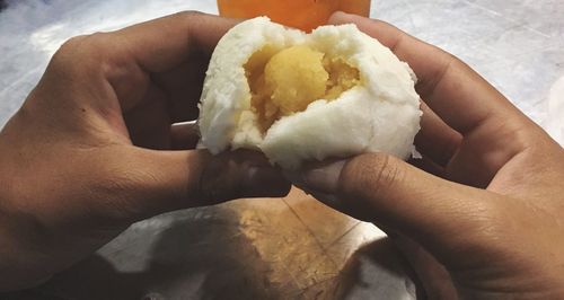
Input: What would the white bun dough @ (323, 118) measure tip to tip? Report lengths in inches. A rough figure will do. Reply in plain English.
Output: I'd guess 3 in.
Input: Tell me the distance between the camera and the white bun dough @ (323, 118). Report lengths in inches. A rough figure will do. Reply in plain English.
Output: Close to 12 in.
